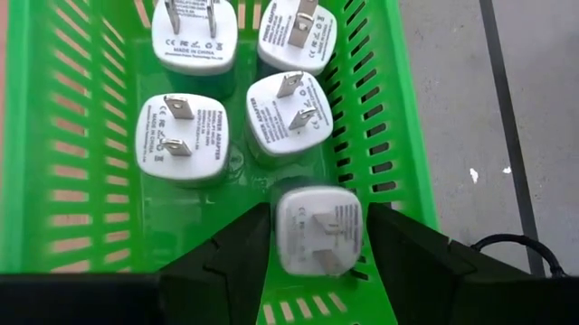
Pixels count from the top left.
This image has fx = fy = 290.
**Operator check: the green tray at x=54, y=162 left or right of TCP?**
left

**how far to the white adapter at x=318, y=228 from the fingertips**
17 mm

